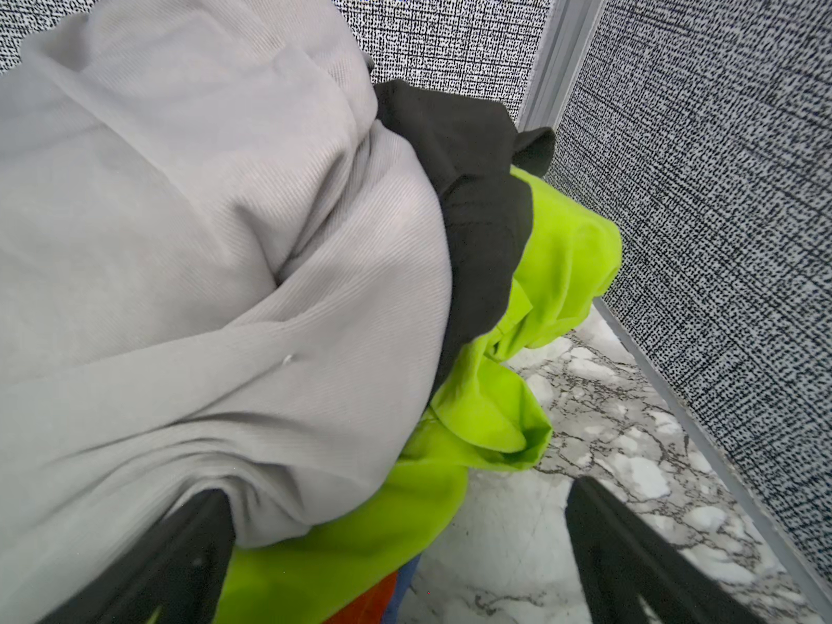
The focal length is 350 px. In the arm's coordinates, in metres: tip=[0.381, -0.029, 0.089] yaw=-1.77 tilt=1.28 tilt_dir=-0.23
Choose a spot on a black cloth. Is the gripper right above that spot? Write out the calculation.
Black cloth: at (476, 216)
Spot straight below the gripper: (389, 539)
Offset right in the image ≈ 0.021 m
Offset up in the image ≈ 0.068 m
Image right, in the arm's axes = (cos(yaw), sin(yaw)) = (cos(-1.77), sin(-1.77)) = (-0.198, -0.980)
Image up, in the arm's axes = (-sin(yaw), cos(yaw)) = (0.980, -0.198)
Move = offset right × image right + offset up × image up = 0.021 × (-0.198, -0.980) + 0.068 × (0.980, -0.198) = (0.062, -0.034) m
Target = tip + move = (0.381, -0.029) + (0.062, -0.034) = (0.443, -0.063) m
Length of the move = √(0.062² + (-0.034)²) = 0.071 m
Lined up (within 0.02 m)? 0.071 ≥ 0.02, so no
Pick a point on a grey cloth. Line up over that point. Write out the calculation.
Grey cloth: at (161, 244)
Spot straight below the gripper: (389, 539)
Offset right in the image ≈ -0.064 m
Offset up in the image ≈ 0.038 m
Image right, in the arm's axes = (cos(yaw), sin(yaw)) = (cos(-1.77), sin(-1.77)) = (-0.198, -0.980)
Image up, in the arm's axes = (-sin(yaw), cos(yaw)) = (0.980, -0.198)
Move = offset right × image right + offset up × image up = -0.064 × (-0.198, -0.980) + 0.038 × (0.980, -0.198) = (0.050, 0.055) m
Target = tip + move = (0.381, -0.029) + (0.050, 0.055) = (0.431, 0.026) m
Length of the move = √(0.050² + 0.055²) = 0.074 m
Lined up before the move (within 0.02 m)? 0.074 ≥ 0.02, so no
